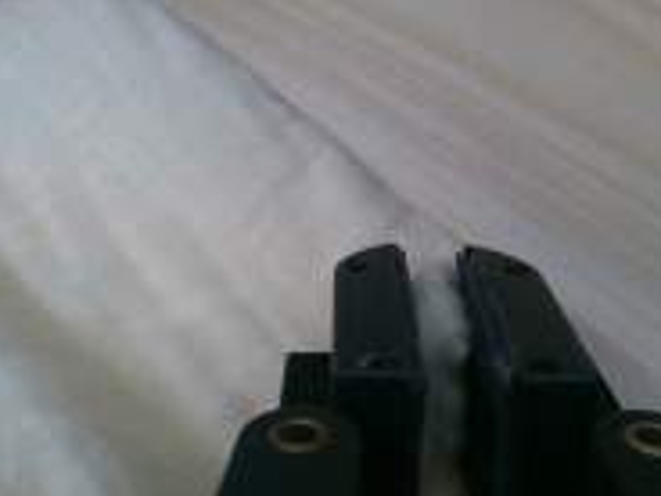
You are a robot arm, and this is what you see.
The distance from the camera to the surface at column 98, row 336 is 0.10m.
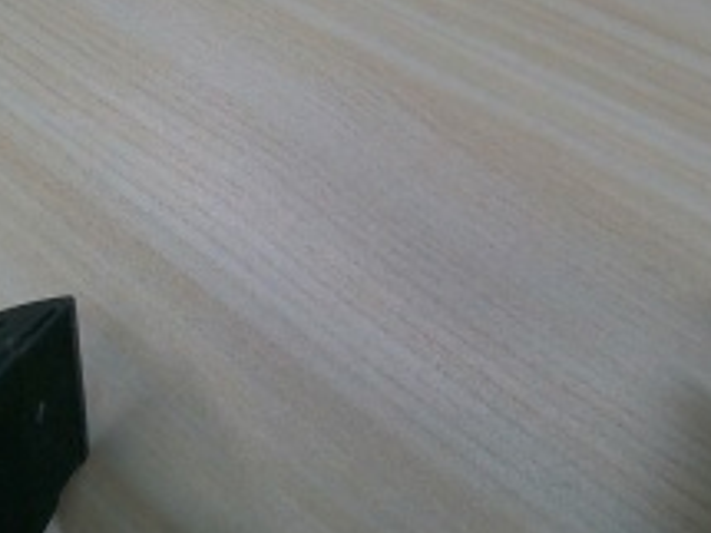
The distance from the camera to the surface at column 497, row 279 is 0.11m.
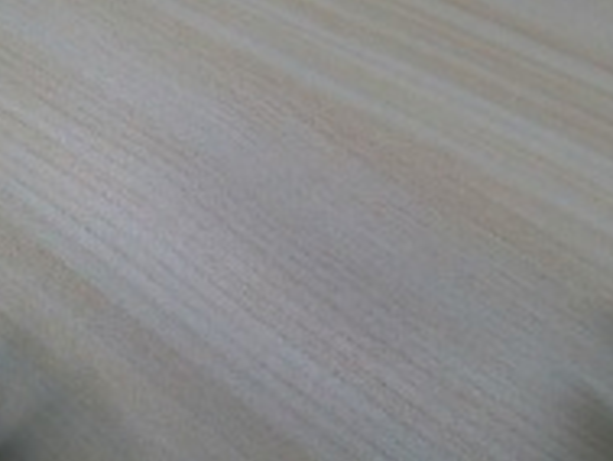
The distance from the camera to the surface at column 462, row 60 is 0.14m.
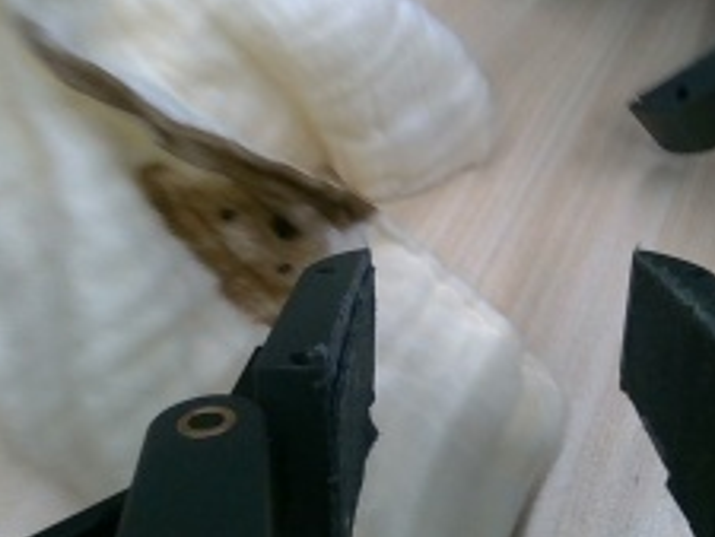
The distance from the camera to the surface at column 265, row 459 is 0.06m.
